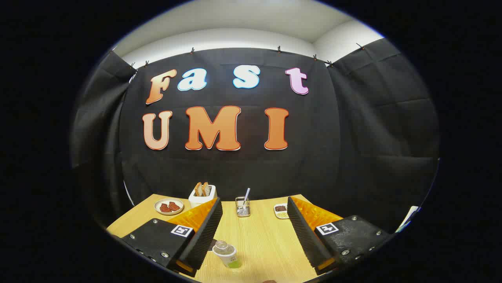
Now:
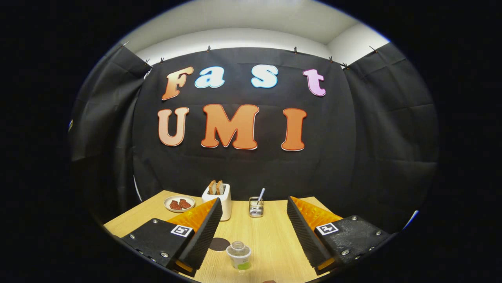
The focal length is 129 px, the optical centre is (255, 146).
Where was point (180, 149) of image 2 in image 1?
[165, 153]
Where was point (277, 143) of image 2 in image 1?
[260, 143]
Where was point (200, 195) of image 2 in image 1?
[187, 198]
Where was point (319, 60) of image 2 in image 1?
[302, 59]
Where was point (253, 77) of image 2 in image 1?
[235, 77]
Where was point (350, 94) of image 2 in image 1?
[334, 92]
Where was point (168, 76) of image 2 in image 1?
[152, 79]
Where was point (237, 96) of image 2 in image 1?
[218, 98]
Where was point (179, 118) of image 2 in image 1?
[163, 122]
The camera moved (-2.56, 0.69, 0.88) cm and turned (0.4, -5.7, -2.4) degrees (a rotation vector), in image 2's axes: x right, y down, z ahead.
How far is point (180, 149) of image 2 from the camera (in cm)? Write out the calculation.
In image 1: (165, 153)
Lens distortion: too large to triangulate
Depth ~ 75.5 cm
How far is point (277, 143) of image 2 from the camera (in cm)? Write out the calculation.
In image 1: (260, 143)
Lens distortion: small
With the camera's turn undone = (260, 143) rotated by (-0.4, 5.7, 2.4) degrees = (273, 144)
Shift in x = 273 - 277 = -4 px, too small to triangulate
Depth ~ 74.6 cm
